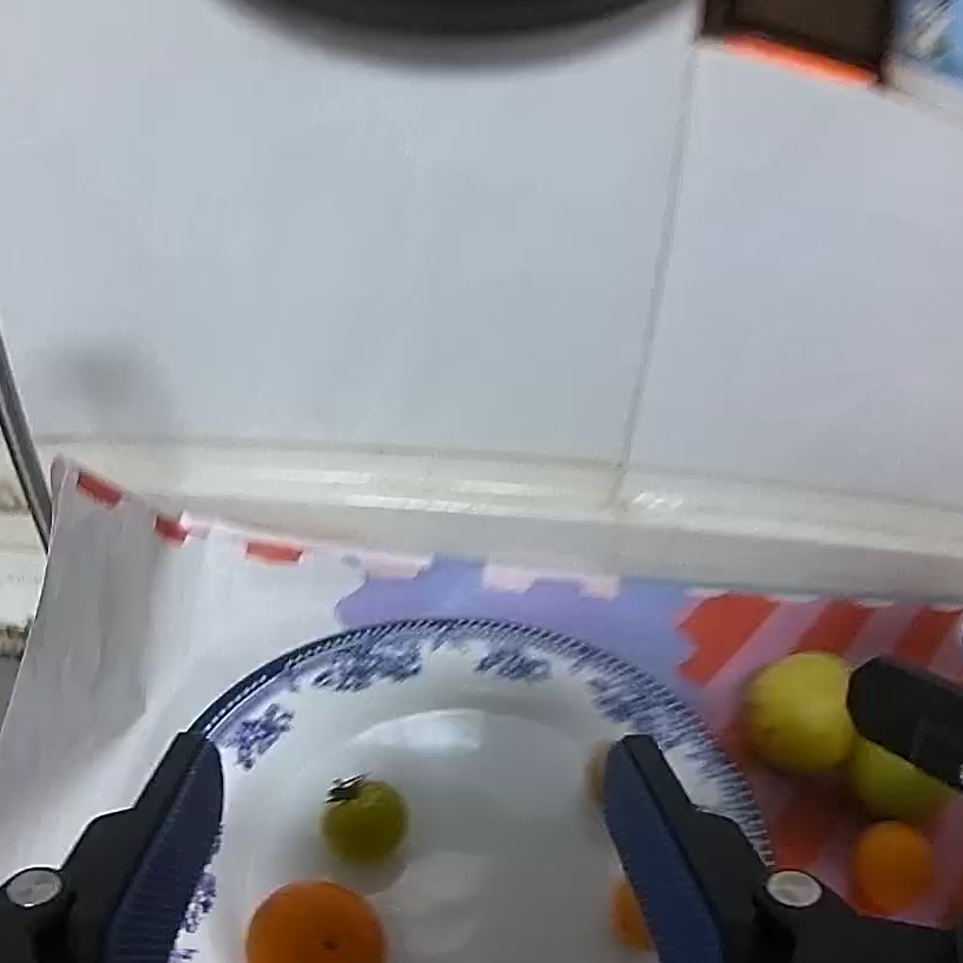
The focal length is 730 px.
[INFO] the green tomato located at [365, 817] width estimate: 2.8 centimeters
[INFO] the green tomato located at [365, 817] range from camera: 22.4 centimeters
